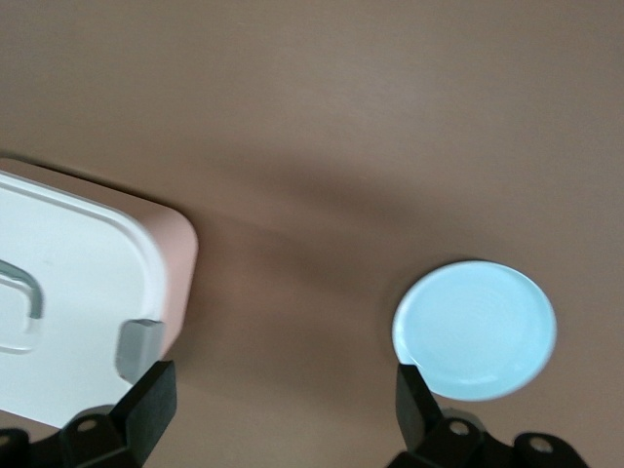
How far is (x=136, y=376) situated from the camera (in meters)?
0.343

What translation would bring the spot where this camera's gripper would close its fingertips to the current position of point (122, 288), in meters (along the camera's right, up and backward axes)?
(-0.156, 0.014, -0.163)

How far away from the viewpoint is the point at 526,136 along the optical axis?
40.3 centimetres

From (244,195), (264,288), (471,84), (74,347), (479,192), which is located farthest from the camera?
(264,288)

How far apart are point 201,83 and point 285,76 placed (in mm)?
97

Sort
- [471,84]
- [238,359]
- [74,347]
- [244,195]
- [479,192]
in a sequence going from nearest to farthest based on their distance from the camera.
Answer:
1. [74,347]
2. [471,84]
3. [479,192]
4. [244,195]
5. [238,359]

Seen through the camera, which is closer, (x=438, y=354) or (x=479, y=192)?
(x=479, y=192)

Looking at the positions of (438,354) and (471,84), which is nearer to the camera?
(471,84)

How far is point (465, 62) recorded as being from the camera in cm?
39.1

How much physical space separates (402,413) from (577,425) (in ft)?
1.640

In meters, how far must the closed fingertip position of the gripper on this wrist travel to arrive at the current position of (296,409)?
0.409

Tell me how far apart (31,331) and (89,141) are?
232 millimetres

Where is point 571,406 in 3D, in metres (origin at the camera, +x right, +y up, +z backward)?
(0.330, -0.219, -0.479)

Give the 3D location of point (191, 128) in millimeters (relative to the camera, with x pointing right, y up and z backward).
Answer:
(-144, 126, -440)

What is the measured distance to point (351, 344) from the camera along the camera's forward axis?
49.2cm

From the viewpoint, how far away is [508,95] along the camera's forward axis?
0.394 metres

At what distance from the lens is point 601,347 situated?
45.4 centimetres

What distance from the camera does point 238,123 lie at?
17.05 inches

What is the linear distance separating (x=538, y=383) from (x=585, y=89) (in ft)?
1.154

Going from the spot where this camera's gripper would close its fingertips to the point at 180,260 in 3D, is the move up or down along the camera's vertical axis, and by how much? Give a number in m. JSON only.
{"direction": "up", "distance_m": 0.033}

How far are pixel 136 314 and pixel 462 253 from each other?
1.158 ft

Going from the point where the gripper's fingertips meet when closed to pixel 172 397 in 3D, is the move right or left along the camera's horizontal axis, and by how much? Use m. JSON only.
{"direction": "left", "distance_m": 0.045}

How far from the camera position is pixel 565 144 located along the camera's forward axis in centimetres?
40.1

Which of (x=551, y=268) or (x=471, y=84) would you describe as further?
(x=551, y=268)

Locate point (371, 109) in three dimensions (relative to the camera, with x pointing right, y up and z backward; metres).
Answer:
(0.063, 0.138, -0.413)

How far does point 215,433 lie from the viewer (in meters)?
0.555

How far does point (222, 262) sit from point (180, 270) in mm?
81
